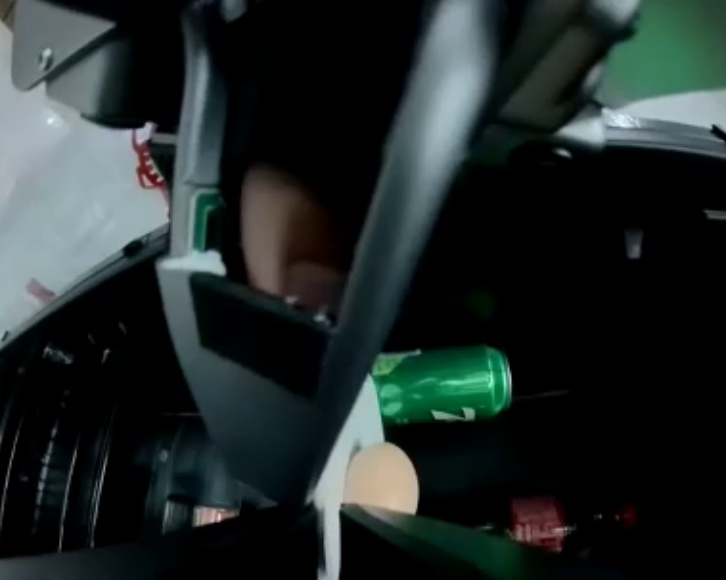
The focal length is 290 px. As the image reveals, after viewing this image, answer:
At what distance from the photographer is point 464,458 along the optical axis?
250 millimetres

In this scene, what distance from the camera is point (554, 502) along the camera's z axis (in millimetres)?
178

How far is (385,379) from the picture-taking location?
0.224 metres

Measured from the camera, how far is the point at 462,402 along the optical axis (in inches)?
7.87

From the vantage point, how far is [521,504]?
18.5 cm

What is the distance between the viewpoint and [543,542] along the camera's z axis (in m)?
0.152

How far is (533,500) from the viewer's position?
186 millimetres

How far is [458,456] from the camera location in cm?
25.3

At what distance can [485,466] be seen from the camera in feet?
0.793
